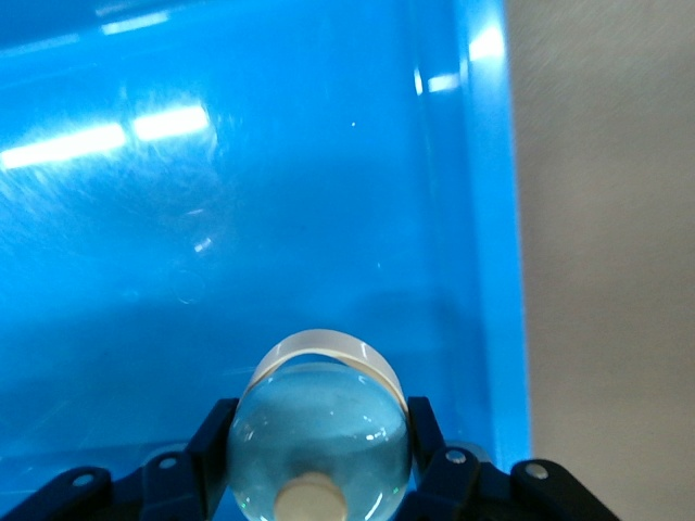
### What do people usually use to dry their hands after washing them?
A towel

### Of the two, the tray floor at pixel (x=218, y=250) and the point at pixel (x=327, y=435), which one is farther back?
The more distant is the tray floor.

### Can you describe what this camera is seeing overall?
A black gripper is at the bottom edge, with a clear, rounded object with a whitish rim between its jaws. Behind it is a shiny blue plastic tray or bin with bright light reflections and some scuffs. A plain greyish-beige surface runs down the right side.

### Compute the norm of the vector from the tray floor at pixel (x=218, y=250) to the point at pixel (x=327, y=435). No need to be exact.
Close to 0.10 meters.

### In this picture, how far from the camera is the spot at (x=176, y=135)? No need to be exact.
Around 0.17 meters.

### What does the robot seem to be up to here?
Holding a clear rounded object over a blue tray

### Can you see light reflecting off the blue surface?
Yes, bright white reflections

